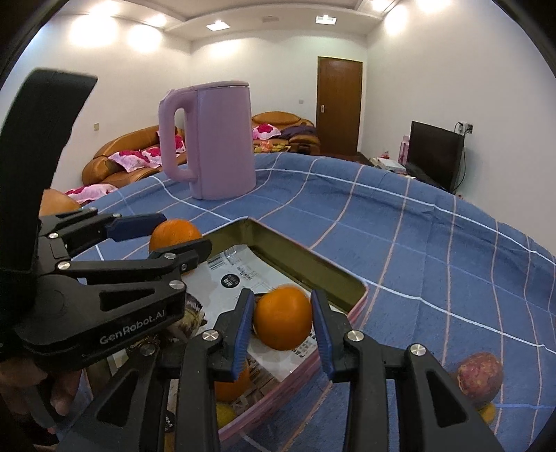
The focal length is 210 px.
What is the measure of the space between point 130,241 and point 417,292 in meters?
0.376

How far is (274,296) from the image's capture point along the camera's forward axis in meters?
0.107

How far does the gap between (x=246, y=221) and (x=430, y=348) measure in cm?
22.0

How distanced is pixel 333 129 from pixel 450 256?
422.1 cm

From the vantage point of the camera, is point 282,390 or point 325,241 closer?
point 282,390

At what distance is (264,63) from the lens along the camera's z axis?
3.070 metres

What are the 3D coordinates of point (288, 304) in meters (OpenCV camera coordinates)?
(0.004, 0.032, 0.102)

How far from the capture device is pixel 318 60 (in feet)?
9.686

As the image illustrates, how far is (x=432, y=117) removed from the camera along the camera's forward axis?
1370mm

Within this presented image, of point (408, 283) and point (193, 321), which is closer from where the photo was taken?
point (193, 321)

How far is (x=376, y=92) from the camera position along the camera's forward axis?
2.654 meters

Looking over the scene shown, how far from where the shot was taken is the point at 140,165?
5.836 feet

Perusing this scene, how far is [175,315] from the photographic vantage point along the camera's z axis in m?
0.085

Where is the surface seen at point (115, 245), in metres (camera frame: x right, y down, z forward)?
(-0.244, 0.010, 0.246)

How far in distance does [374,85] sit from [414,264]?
12.746 ft

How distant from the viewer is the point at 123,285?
0.070 meters

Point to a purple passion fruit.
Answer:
(479, 377)

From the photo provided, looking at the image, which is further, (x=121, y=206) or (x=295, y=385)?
(x=121, y=206)
